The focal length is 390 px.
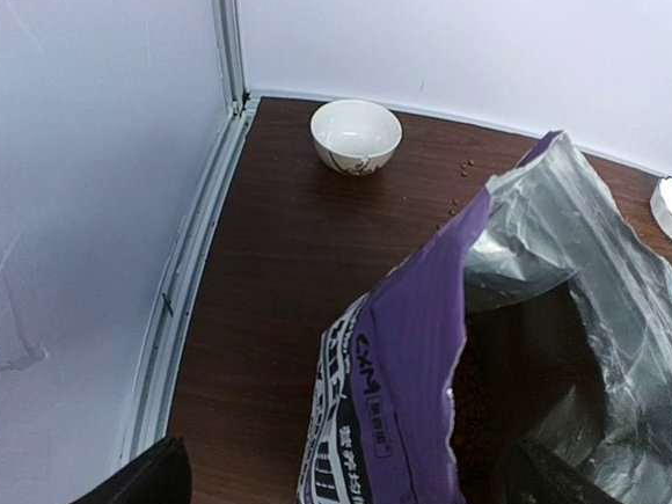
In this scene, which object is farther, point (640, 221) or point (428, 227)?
point (640, 221)

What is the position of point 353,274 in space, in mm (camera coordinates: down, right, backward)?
(25, 21, -447)

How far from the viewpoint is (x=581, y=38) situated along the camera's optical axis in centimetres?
46.5

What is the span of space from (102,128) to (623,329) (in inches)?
15.43

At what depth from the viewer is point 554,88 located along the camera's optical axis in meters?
0.551

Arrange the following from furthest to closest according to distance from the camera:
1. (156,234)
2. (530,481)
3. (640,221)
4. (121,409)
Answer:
(640,221), (156,234), (121,409), (530,481)

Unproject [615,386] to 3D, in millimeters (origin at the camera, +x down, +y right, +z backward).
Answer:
(53, 113, -123)

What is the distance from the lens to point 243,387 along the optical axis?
370mm

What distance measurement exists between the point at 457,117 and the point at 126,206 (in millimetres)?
525

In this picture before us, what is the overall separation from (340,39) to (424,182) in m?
0.260

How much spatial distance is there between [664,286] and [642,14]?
60.1 centimetres

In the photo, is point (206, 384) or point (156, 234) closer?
point (206, 384)

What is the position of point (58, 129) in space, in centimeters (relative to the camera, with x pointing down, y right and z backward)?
(-9.5, -21.1, -23.7)

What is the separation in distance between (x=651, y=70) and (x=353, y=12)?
51.2cm

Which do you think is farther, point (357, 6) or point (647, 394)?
point (357, 6)

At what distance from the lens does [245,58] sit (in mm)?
583

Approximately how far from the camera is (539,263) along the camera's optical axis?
15.3 cm

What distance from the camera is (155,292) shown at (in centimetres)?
45.2

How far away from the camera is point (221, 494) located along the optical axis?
0.312 m

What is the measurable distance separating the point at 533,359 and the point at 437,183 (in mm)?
350

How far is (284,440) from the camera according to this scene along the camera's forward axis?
13.61 inches

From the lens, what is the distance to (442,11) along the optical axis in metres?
0.482

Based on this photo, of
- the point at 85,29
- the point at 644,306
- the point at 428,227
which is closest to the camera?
the point at 644,306
